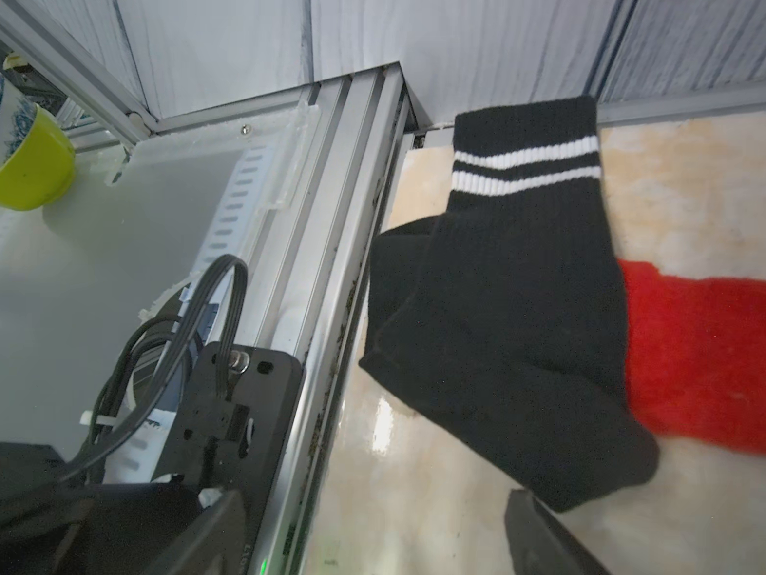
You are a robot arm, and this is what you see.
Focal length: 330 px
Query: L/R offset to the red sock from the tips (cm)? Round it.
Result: right 12
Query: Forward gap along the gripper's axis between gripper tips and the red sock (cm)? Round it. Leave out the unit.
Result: 3
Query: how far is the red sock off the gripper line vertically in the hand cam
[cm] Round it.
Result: up 3
